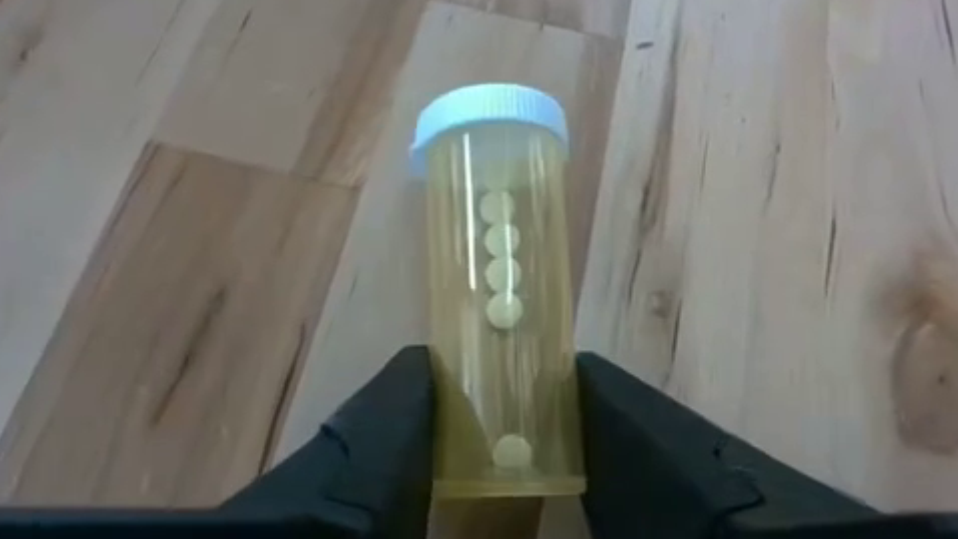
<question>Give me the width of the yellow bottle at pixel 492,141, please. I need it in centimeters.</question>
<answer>2.3 cm</answer>
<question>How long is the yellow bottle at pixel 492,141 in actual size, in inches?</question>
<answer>2.6 in</answer>
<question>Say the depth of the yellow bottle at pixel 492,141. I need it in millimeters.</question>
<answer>110 mm</answer>
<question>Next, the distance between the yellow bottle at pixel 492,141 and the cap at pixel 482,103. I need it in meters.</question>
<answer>0.007 m</answer>
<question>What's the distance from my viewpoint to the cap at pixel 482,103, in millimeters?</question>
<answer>109 mm</answer>
